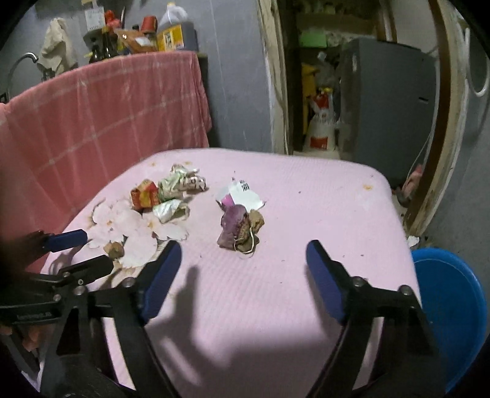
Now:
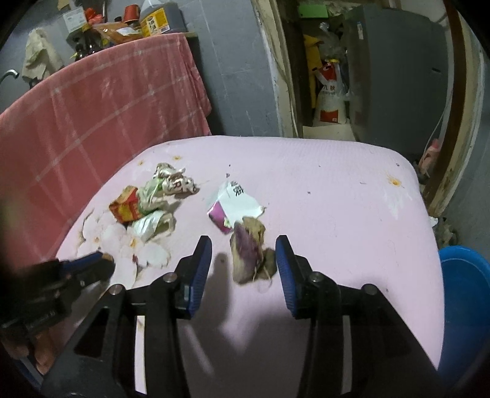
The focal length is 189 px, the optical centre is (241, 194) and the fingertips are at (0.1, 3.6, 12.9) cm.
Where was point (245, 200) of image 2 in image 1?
[250, 195]
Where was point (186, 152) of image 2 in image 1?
[195, 159]
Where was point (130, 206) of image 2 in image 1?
[150, 194]
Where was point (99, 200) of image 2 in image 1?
[109, 192]
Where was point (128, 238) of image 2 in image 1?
[144, 221]
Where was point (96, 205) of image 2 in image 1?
[107, 195]
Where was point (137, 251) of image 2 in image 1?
[156, 230]
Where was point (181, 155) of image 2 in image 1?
[191, 160]
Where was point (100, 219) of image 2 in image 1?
[114, 206]
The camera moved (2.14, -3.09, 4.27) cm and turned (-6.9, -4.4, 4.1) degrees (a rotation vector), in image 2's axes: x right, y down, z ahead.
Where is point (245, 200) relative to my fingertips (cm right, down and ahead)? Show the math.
Match in image 1: (250, 195)
Lens distortion: small
Without the rotation = (250, 195) rotated by (6.9, 4.4, -4.1) degrees = (264, 171)
Disparity in y = 171 - 200 = -29 px
Pixels from centre = 171 - 194 = -23 px
Depth = (focal length * move down - pixels from centre * move ahead) / disparity = (189 * (-3.09) - (-23) * 4.27) / (-29) = (-584.01 - (-98.21)) / (-29) = -485.8 / (-29) = 16.8 cm
Right of the camera = (x - centre x) * depth / focal length = (245 - 241) * 16.8 / 189 = 0.4 cm
Down from the camera = (y - centre y) * depth / focal length = (200 - 194) * 16.8 / 189 = 0.5 cm
Offset = (right, down, depth) - fingertips = (0.4, 0.5, 16.8) - (0.1, 3.6, 12.9) = (0.3, -3.1, 3.9) cm
Between the fingers? no
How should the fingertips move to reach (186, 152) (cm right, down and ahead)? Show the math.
Match in image 1: (195, 159)
Lens distortion: small
Without the rotation = (195, 159) rotated by (6.9, 4.4, -4.1) degrees = (206, 139)
Disparity in x = 206 - 186 = 20 px
Pixels from centre = 206 - 241 = -35 px
Depth = (focal length * move right - pixels from centre * move ahead) / disparity = (189 * 2.14 - (-35) * 4.27) / 20 = (404.46 - (-149.45)) / 20 = 553.91 / 20 = 27.7 cm
Right of the camera ~ -8.4 cm
Down from the camera ~ -6.4 cm
Offset = (right, down, depth) - fingertips = (-8.4, -6.4, 27.7) - (0.1, 3.6, 12.9) = (-8.5, -10.0, 14.8) cm
Between the fingers? no
